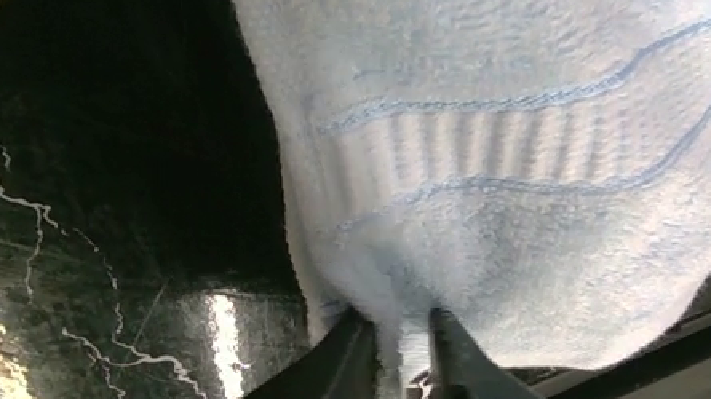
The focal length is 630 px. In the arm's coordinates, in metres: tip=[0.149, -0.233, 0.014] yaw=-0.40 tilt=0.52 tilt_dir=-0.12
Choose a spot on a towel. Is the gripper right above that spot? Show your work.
Towel: at (560, 79)
Going straight down, the gripper lands at: (397, 324)
Offset right in the picture ≈ 0.039 m
Offset up in the picture ≈ 0.054 m
Picture right, in the arm's axes = (cos(yaw), sin(yaw)) = (cos(-0.40), sin(-0.40)) = (0.921, -0.389)
Picture up, in the arm's axes = (-sin(yaw), cos(yaw)) = (0.389, 0.921)
Move = offset right × picture right + offset up × picture up = 0.039 × (0.921, -0.389) + 0.054 × (0.389, 0.921) = (0.057, 0.035) m
Target = tip + move = (0.149, -0.233) + (0.057, 0.035) = (0.206, -0.198) m
Distance to move = √(0.057² + 0.035²) = 0.067 m
Lined up (within 0.02 m)? 0.067 ≥ 0.02, so no
